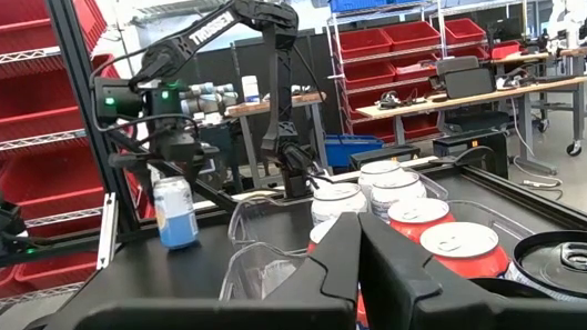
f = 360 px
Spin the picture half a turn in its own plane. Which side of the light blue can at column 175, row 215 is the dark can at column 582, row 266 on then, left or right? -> Left.
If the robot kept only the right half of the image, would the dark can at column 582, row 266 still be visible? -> Yes.
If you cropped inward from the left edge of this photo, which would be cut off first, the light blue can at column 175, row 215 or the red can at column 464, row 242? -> The light blue can.
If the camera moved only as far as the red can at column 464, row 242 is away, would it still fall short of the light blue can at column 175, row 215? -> Yes.
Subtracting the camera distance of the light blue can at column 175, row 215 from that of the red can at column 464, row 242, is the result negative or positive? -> Negative.
